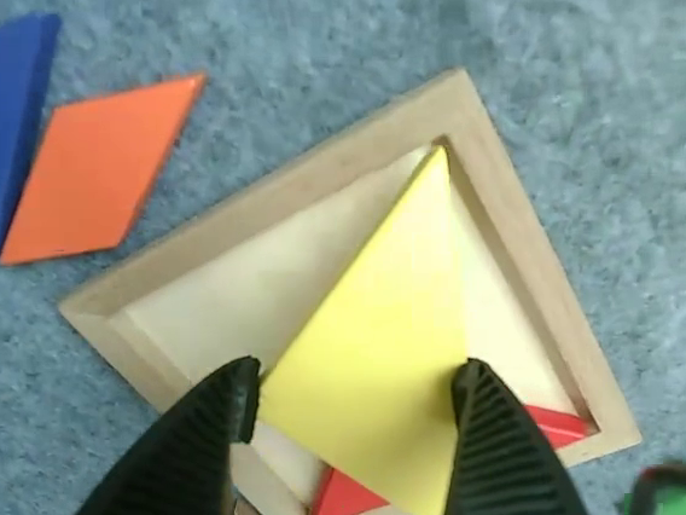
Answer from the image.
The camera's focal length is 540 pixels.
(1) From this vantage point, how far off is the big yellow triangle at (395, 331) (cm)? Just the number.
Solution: 11.9
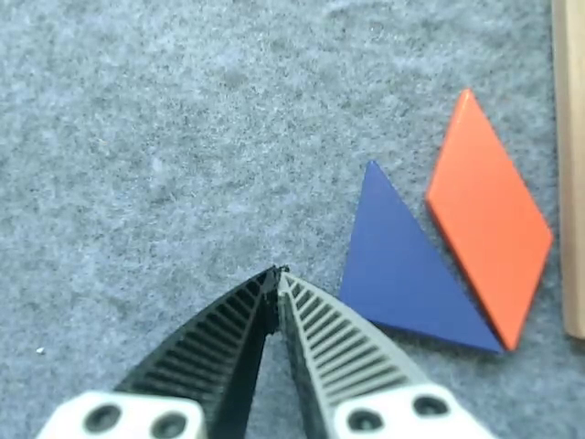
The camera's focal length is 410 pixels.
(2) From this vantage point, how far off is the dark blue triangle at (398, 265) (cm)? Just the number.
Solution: 11.7
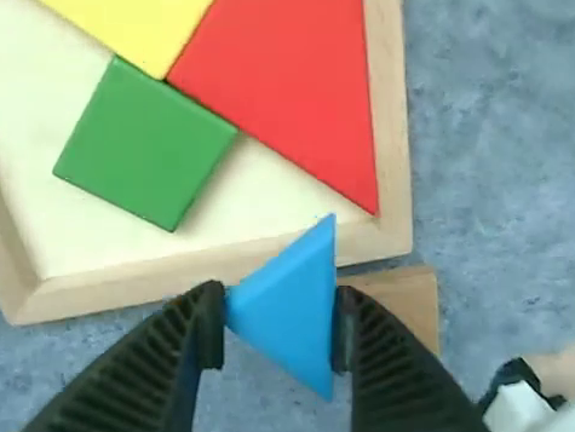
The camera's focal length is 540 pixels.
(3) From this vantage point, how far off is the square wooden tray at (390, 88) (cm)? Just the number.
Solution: 13.5
